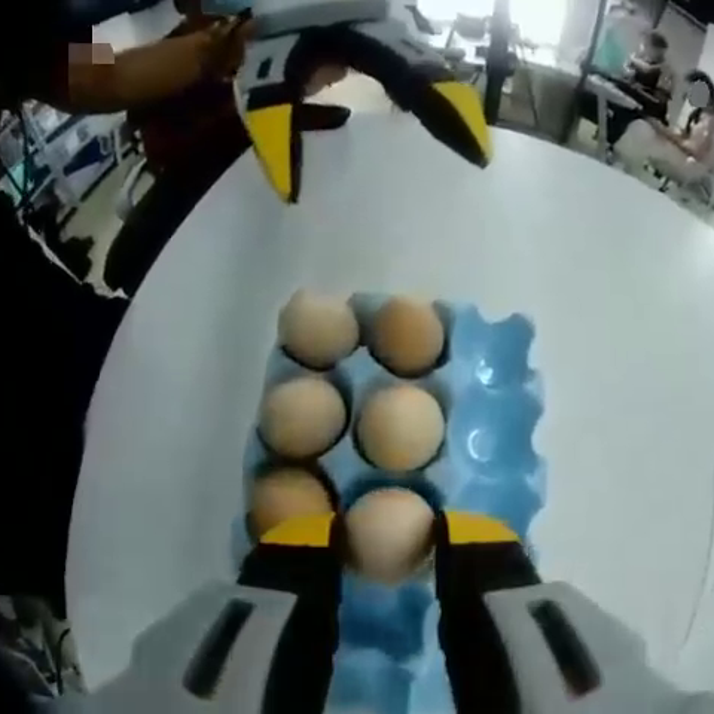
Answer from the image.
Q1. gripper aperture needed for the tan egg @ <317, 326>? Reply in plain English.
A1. Around 4.2 cm, I'd say.

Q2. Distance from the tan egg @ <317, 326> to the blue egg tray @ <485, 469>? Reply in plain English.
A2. It comes to 10.8 cm.

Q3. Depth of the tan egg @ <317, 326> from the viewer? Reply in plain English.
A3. About 15.0 cm from the camera.

